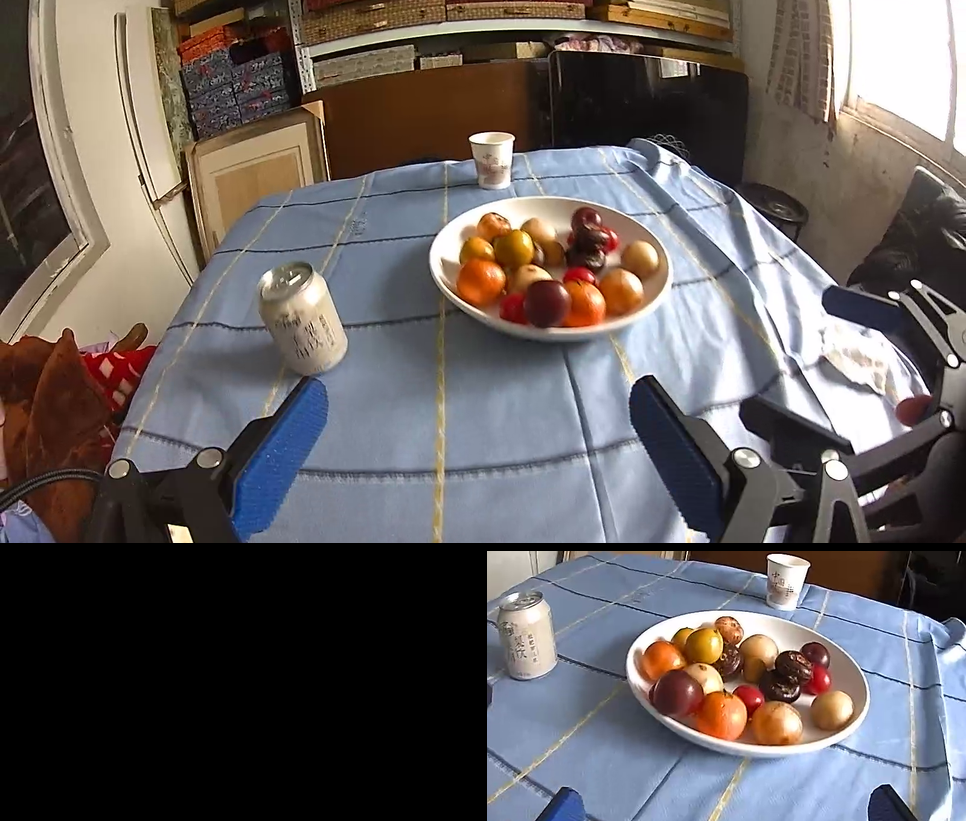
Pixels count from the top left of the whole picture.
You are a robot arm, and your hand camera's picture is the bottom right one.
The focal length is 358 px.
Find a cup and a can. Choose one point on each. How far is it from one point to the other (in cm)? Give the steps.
Cup: pixel (786, 581), depth: about 55.9 cm
Can: pixel (527, 637), depth: about 33.3 cm
Difference across the image: about 33.1 cm
Depth difference = 55.9 - 33.3 = 22.6 cm
Distance = sqrt(difference across the image^2 + depth difference^2) = sqrt(33.1^2 + 22.6^2) = 40.1 cm
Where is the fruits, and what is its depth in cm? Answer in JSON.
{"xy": [751, 698], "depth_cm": 32.5}
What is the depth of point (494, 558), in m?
1.216
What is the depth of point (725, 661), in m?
0.373
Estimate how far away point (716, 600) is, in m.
0.597
